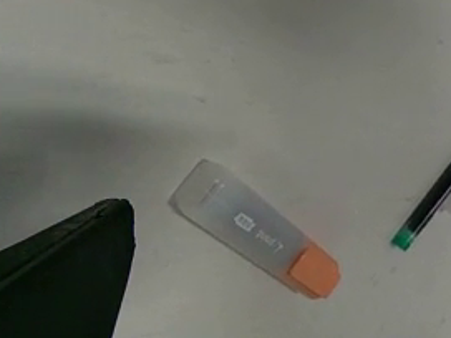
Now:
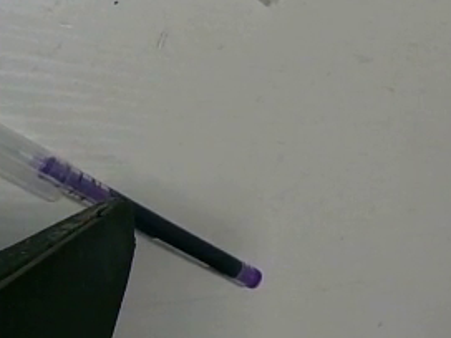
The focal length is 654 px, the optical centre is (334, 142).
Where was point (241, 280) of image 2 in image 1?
out of view
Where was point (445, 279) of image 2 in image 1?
[243, 322]
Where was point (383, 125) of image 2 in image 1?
[183, 147]
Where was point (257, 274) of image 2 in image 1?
out of view
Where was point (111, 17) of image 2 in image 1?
out of view
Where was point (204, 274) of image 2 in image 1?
out of view
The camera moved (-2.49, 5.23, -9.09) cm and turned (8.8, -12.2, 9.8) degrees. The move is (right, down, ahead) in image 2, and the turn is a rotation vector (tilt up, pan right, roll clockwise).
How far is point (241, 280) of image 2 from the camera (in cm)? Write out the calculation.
Match in image 1: out of view, so can't triangulate
Depth ~ 29.2 cm
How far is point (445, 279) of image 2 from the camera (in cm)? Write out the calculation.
Match in image 1: (243, 322)
Lens distortion: small
Corrected for the turn = (243, 322) rotated by (-8.8, 12.2, -9.8) degrees = (424, 437)
Parallax in y = 437 - 279 = 158 px
Pixels from centre = 437 - 142 = 295 px
Depth = (focal length * move down - pixels from centre * move ahead) / parallax = (654 * 5.23 - 295 * (-9.09)) / 158 = (3420.42 - (-2681.55)) / 158 = 6101.97 / 158 = 38.6 cm
